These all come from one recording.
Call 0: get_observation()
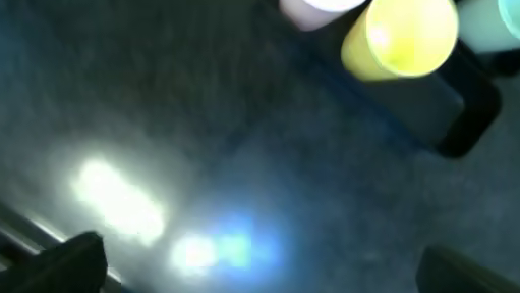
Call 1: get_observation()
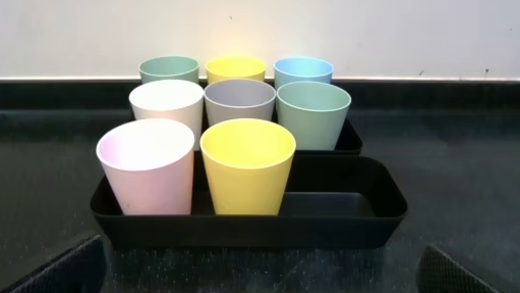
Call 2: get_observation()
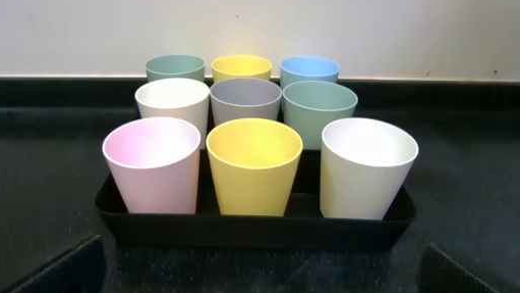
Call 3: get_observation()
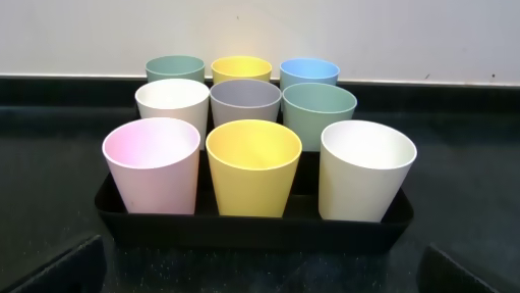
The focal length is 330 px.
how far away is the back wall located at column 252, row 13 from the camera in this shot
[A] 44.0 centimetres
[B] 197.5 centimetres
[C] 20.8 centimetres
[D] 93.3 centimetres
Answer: A
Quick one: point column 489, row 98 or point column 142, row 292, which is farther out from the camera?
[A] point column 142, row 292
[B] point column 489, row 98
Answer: B
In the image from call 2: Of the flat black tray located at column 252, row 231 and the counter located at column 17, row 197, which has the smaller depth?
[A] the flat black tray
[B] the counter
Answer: A
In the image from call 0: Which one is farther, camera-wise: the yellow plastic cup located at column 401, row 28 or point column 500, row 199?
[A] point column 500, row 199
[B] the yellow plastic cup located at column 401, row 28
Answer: A
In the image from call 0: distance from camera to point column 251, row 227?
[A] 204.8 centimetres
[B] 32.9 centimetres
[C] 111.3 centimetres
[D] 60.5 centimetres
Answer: B
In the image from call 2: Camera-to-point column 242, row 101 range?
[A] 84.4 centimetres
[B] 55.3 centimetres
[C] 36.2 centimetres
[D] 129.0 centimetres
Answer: C
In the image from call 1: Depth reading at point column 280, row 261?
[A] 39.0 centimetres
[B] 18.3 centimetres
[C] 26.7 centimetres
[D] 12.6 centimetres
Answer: C
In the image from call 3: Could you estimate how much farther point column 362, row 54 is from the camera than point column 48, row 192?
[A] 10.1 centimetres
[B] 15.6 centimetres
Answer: B
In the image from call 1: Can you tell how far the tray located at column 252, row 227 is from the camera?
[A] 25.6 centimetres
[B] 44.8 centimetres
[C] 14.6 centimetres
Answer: A
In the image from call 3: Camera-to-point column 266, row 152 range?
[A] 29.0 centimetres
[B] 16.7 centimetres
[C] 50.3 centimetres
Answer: A
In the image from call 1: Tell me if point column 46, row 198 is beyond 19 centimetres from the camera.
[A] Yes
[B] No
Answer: A
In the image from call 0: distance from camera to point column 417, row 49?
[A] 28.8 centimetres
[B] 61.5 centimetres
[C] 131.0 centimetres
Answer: A
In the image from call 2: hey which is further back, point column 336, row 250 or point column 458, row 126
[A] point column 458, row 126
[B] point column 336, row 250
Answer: A
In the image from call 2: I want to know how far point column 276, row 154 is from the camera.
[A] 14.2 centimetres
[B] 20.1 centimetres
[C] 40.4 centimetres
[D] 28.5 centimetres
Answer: D
